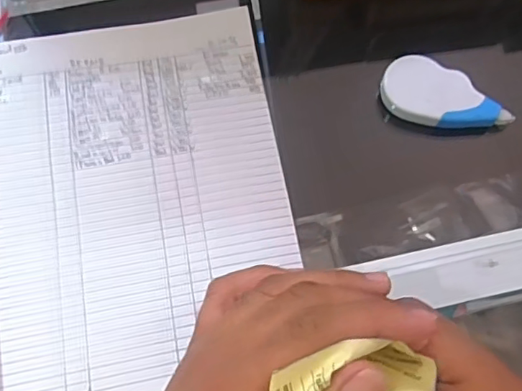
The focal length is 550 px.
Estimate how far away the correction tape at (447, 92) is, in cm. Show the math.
Edge pixels: (386, 67), (511, 122)
Physical size ≈ 9.6 cm
Size in pixels = √((511 − 386)² + (122 − 67)²) = 137 px
Depth = focal length × physical size / size in pixels = 550 × 9.6 / 137 = 38.5 cm
